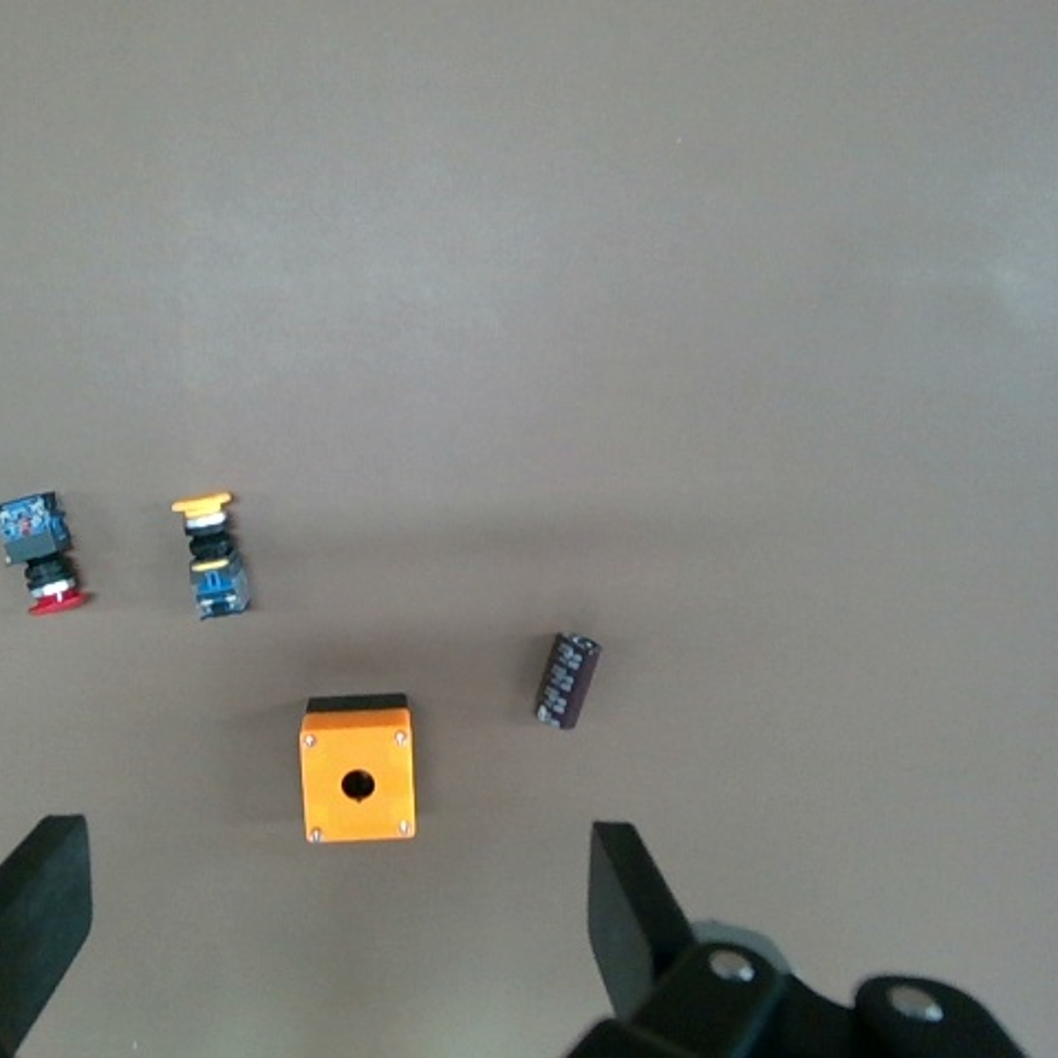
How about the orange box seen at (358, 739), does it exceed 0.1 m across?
no
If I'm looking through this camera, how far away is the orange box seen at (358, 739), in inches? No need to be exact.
22 in
